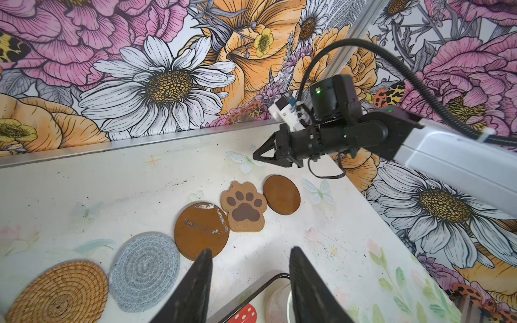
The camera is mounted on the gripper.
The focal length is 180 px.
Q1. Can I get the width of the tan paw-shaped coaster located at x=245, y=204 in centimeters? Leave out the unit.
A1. 11.4

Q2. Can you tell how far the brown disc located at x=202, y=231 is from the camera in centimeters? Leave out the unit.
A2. 36.9

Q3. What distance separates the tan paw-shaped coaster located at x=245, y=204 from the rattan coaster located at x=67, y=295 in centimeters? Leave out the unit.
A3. 31.7

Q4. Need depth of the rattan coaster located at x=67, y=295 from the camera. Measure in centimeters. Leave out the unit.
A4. 26.0

